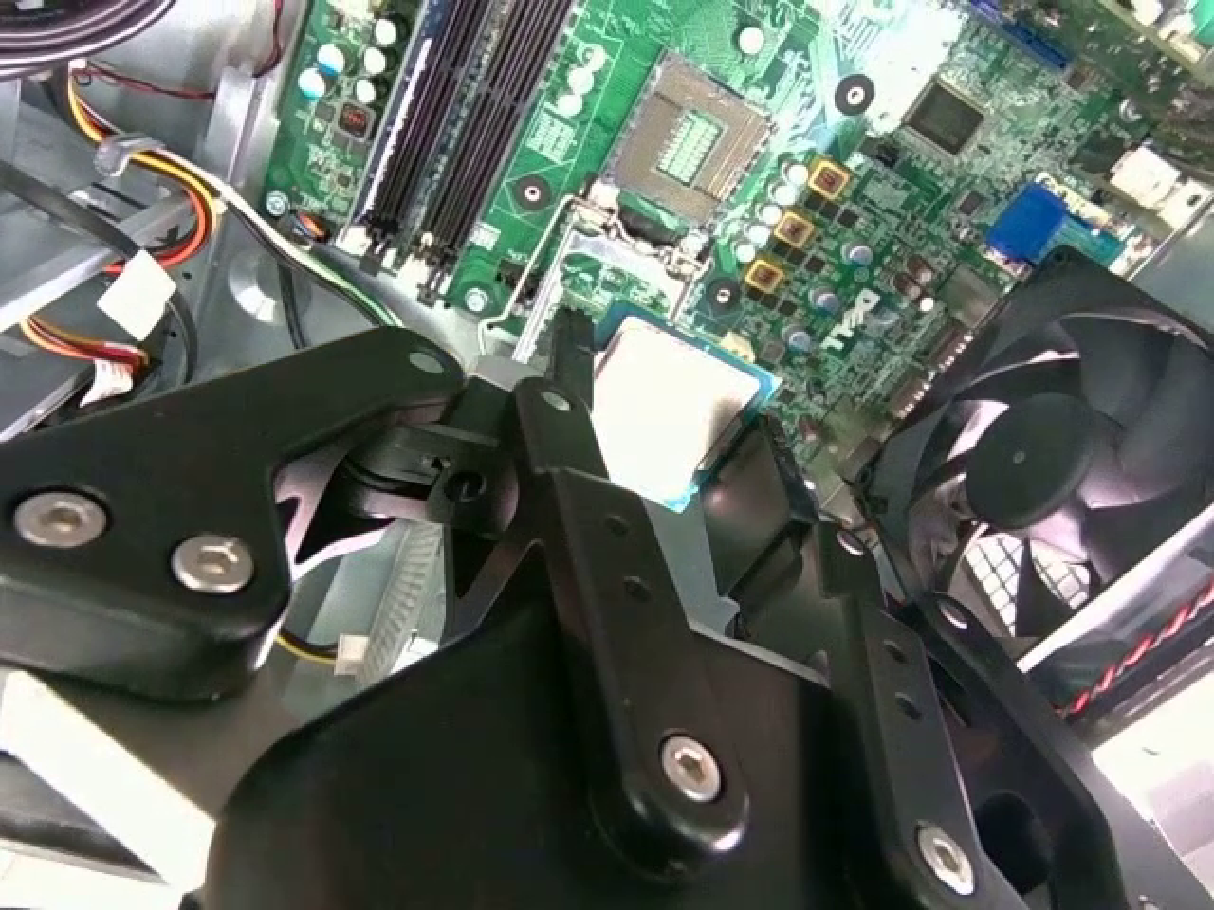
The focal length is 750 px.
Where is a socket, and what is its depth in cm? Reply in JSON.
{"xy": [691, 131], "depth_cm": 23.7}
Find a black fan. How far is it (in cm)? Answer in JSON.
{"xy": [1053, 473], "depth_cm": 17.9}
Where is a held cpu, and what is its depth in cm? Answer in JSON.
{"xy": [668, 400], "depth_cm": 14.9}
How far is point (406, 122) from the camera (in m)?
0.228
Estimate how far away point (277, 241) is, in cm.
24.9
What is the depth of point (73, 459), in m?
0.067
